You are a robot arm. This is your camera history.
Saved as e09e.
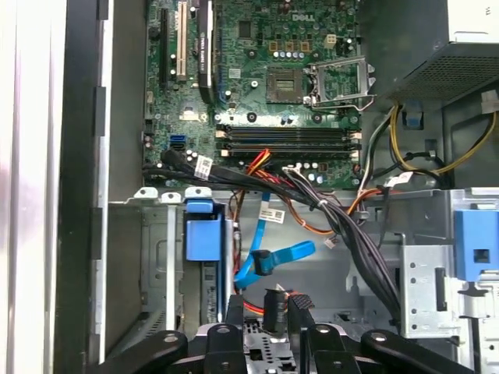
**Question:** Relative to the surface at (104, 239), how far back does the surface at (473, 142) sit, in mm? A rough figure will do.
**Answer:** approx. 135 mm

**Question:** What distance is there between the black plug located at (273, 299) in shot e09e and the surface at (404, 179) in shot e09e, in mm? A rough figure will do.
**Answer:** approx. 165 mm

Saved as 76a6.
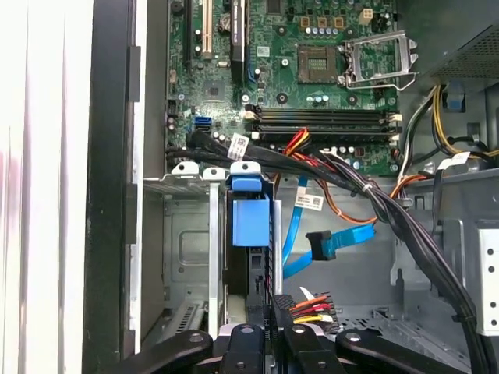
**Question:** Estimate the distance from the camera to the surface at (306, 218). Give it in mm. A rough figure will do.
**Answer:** approx. 334 mm

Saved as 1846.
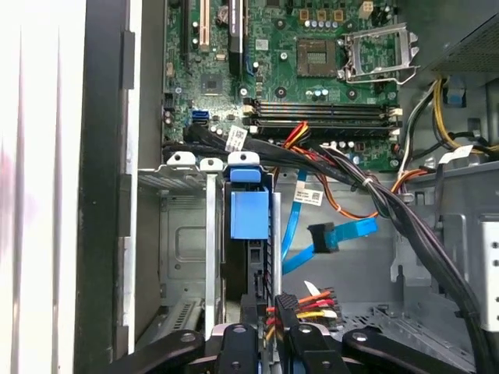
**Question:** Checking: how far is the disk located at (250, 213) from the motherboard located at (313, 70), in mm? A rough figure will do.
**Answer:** approx. 215 mm

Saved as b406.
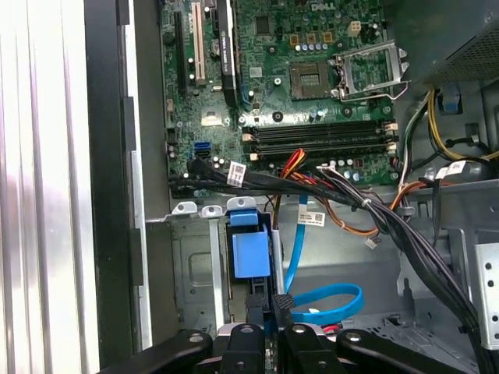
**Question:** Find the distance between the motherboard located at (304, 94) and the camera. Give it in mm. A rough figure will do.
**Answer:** approx. 331 mm

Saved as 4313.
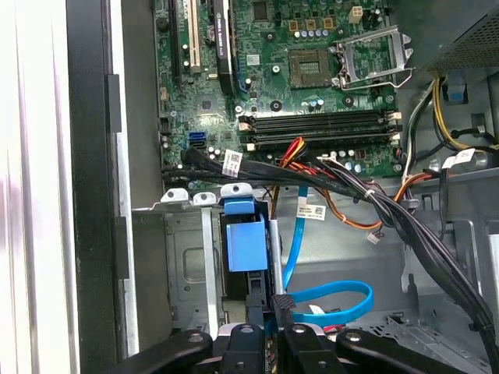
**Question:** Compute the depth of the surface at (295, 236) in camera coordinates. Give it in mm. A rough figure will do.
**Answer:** approx. 269 mm

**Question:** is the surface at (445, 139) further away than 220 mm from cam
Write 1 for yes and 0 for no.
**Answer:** 1

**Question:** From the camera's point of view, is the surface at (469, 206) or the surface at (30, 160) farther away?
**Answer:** the surface at (30, 160)

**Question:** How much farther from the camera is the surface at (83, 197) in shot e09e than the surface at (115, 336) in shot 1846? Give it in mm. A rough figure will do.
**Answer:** 34 mm

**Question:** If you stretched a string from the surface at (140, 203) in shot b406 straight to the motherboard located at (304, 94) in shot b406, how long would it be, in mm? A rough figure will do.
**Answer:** approx. 226 mm

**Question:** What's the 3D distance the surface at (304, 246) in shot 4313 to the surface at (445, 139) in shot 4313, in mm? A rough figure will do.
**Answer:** approx. 170 mm

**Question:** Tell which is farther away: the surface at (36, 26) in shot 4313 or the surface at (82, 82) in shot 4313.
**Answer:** the surface at (36, 26) in shot 4313

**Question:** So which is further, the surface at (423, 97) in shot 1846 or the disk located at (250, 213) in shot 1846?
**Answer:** the surface at (423, 97) in shot 1846

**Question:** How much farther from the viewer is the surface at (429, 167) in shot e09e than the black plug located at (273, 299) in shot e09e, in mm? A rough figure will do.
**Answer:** approx. 183 mm

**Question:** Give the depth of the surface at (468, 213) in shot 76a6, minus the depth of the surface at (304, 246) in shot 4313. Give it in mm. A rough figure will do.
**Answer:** -95 mm

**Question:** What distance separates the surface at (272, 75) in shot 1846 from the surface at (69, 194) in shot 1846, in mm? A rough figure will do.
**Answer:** approx. 245 mm

